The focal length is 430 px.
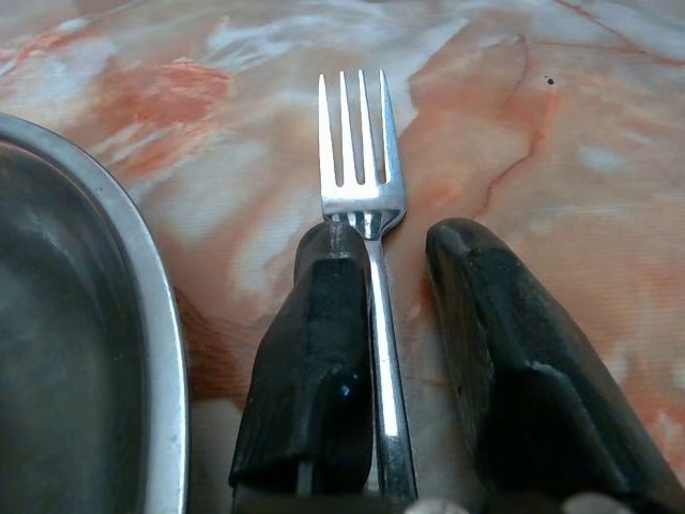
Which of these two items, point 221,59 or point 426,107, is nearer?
point 426,107

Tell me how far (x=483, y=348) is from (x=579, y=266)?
0.05 metres

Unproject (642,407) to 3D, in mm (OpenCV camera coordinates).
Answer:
(62, 32, 86)

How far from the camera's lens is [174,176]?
0.426 feet

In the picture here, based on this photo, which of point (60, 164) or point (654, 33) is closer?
point (60, 164)

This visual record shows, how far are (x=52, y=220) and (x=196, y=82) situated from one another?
0.281ft

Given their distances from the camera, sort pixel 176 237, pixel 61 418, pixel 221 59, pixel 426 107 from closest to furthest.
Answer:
pixel 61 418
pixel 176 237
pixel 426 107
pixel 221 59

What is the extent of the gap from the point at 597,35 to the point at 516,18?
1.32 inches

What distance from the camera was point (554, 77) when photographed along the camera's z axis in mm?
155

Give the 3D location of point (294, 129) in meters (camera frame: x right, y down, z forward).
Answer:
(-0.015, -0.041, 0.141)

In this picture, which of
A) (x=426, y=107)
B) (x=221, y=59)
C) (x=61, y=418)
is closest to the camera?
(x=61, y=418)

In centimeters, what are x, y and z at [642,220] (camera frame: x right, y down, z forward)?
(8.3, -0.9, 11.5)

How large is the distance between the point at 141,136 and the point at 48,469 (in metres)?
0.10

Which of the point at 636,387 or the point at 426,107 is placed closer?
the point at 636,387

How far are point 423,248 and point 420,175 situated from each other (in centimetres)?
2.7

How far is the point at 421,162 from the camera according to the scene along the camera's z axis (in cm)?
13.0

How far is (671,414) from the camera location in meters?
0.09

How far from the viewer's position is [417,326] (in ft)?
0.32

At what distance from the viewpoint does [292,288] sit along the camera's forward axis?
0.09 meters

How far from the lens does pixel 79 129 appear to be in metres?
0.15

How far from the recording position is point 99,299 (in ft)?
0.30

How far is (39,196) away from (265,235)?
2.07 inches

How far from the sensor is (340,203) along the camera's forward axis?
4.64 inches
